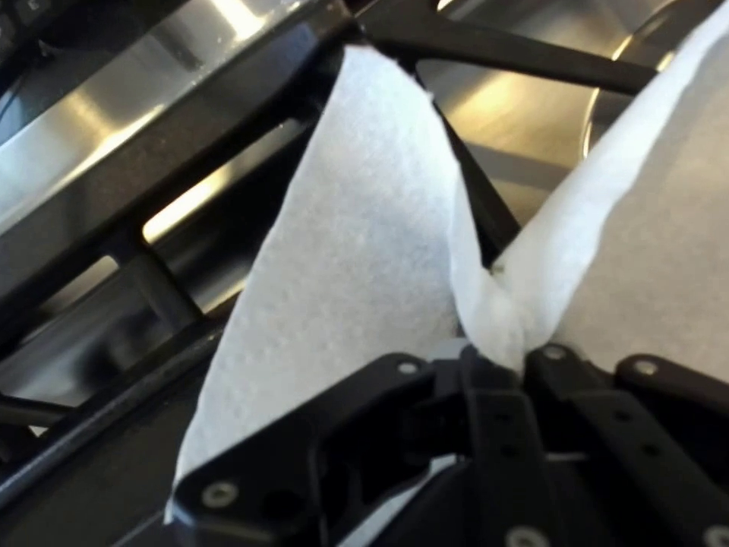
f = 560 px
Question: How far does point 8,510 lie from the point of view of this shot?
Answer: ~7.2 in

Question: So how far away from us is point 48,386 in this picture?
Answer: ~10.2 in

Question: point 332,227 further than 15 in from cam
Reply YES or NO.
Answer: NO

